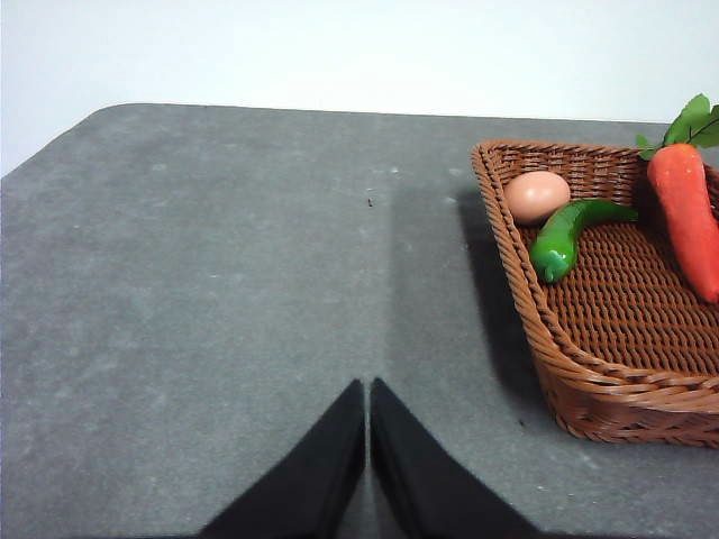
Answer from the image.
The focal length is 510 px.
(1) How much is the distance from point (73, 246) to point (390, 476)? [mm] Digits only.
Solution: 384
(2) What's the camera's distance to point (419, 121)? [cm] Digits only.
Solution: 69.3
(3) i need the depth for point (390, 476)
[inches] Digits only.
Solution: 3.4
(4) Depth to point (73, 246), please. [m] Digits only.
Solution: 0.391
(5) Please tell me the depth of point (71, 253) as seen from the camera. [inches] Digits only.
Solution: 15.1
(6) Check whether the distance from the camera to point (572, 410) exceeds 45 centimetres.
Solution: No.
